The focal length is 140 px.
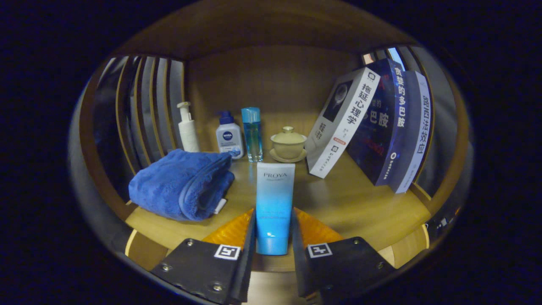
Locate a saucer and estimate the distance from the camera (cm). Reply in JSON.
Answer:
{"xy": [288, 159], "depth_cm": 29.6}

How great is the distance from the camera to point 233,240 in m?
0.079

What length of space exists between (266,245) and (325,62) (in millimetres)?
448

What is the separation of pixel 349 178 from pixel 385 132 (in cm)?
12.1

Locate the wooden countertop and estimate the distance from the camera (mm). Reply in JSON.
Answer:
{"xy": [351, 203], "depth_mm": 178}

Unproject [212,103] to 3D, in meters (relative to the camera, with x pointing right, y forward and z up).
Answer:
(-0.171, 0.329, 0.171)

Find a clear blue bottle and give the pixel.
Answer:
(252, 133)

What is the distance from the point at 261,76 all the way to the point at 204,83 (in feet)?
0.532

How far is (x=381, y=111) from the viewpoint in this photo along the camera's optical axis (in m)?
0.172

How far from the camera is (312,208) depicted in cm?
18.1

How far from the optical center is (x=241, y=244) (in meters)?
0.075

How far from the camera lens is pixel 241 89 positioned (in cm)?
31.3

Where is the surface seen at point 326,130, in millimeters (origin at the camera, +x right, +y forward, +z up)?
(98, 247, 60)

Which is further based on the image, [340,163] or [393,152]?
[340,163]

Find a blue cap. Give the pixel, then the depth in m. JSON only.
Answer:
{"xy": [226, 118], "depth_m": 0.291}

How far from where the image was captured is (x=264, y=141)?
37.5 cm

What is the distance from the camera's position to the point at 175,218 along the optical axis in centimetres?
13.3

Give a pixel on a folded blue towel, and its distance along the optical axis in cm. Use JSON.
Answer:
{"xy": [184, 184], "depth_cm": 14.4}

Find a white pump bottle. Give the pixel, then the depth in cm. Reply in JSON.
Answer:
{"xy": [186, 129], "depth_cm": 27.1}

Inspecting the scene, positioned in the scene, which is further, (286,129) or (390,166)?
(286,129)

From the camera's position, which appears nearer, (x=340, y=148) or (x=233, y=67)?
(x=340, y=148)

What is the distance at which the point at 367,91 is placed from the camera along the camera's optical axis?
0.159 meters
